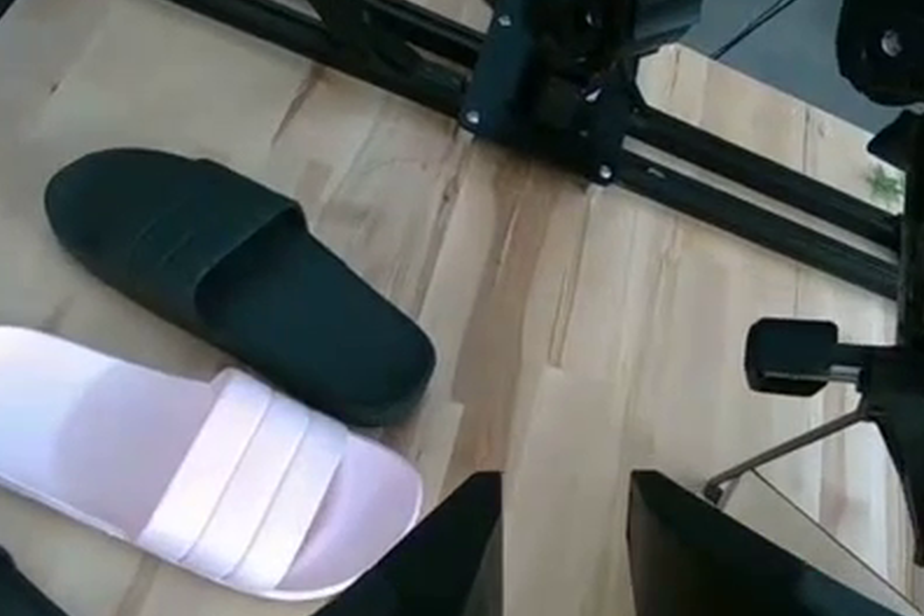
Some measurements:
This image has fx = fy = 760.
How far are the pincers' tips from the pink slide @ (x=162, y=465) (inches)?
Around 12.7 inches
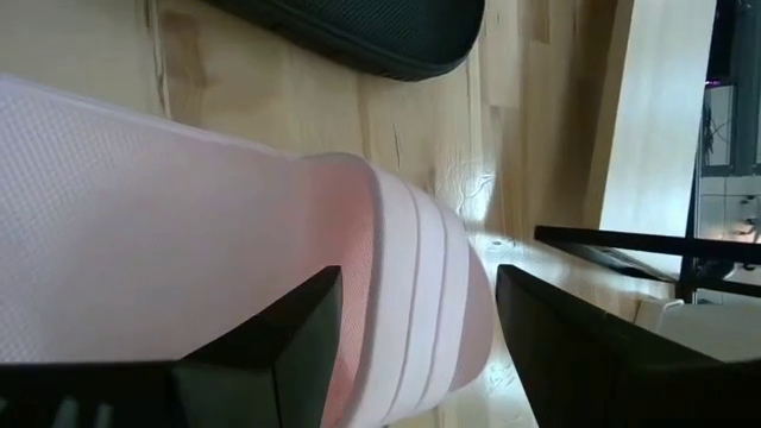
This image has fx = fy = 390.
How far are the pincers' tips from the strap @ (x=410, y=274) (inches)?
Around 0.9 inches
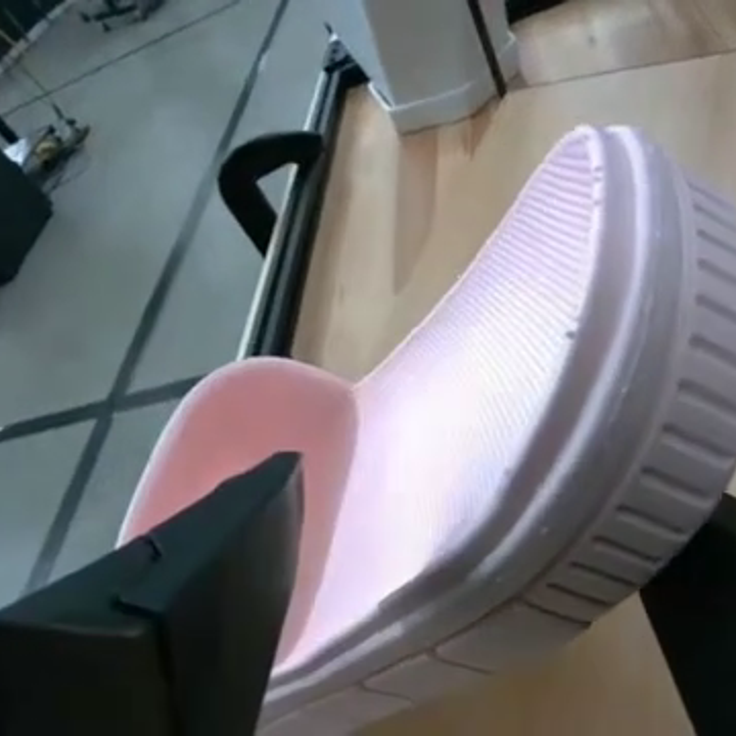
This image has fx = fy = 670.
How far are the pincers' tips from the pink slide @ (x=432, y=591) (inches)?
Around 0.9 inches
